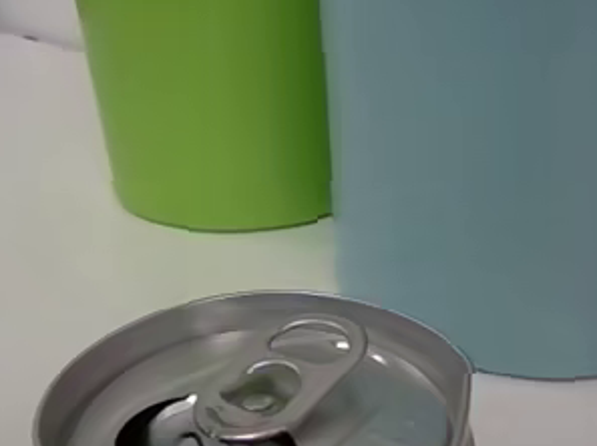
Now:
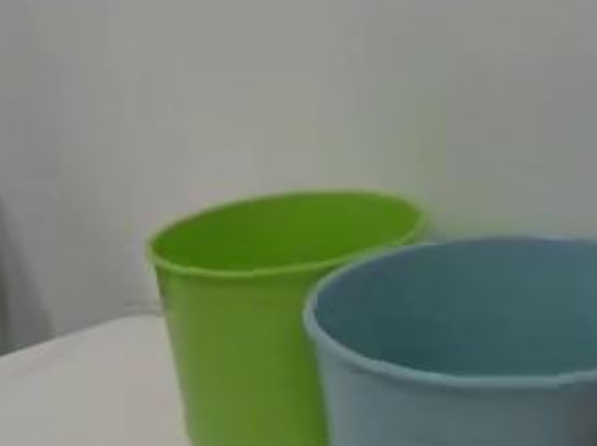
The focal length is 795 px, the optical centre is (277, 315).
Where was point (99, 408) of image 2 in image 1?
out of view
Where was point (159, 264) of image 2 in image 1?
out of view
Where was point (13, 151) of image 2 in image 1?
out of view
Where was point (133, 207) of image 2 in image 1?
out of view
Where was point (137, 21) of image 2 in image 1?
out of view
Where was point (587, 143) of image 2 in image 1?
out of view
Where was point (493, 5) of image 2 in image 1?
out of view
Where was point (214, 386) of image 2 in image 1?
out of view
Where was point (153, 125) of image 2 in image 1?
out of view
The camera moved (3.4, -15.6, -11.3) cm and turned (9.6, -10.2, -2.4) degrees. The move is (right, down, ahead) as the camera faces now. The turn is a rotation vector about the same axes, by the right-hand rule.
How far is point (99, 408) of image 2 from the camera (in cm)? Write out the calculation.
Same point in image 1: out of view, so can't triangulate
Estimated depth ≈ 77.0 cm
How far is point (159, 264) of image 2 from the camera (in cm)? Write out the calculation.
Same point in image 1: out of view, so can't triangulate
Estimated depth ≈ 42.7 cm
